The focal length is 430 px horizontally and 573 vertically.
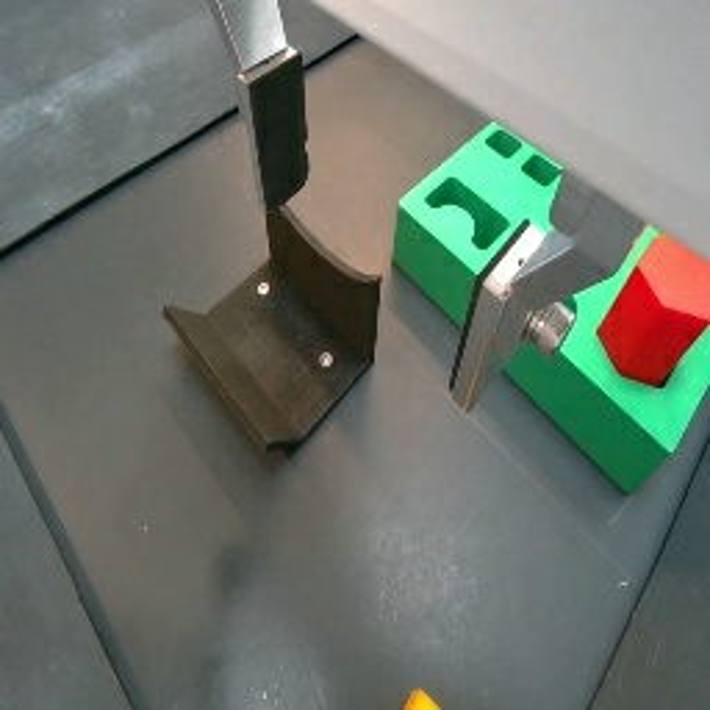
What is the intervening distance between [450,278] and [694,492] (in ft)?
0.653

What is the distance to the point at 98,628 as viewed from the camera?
0.839 feet

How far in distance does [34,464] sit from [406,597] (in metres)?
0.264

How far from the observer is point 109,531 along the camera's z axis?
0.281 m

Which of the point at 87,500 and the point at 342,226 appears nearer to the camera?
the point at 87,500

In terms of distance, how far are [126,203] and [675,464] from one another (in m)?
0.497

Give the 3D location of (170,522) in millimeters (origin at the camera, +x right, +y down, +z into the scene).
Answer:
(-117, 83, 285)

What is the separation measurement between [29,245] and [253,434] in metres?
0.285

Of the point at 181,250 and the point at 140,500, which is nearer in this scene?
the point at 140,500

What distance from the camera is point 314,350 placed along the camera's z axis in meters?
0.339

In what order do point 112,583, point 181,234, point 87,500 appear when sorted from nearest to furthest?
point 112,583 → point 87,500 → point 181,234

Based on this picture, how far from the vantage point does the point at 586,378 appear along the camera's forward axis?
0.284 metres

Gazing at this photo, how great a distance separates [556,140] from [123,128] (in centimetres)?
46.5

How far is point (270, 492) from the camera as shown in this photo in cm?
29.5

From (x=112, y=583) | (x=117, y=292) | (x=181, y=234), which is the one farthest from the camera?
(x=181, y=234)

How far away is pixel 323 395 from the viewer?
1.055ft

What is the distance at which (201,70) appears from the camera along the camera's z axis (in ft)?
1.528

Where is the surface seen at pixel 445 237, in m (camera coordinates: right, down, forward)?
(0.076, -0.069, 0.337)

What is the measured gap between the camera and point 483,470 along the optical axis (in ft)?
1.003

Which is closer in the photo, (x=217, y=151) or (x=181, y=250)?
(x=181, y=250)

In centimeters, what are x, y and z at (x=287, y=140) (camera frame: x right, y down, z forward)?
(-2.2, -6.0, 16.0)

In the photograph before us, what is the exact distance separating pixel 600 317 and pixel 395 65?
0.371 m

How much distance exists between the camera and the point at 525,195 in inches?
14.24
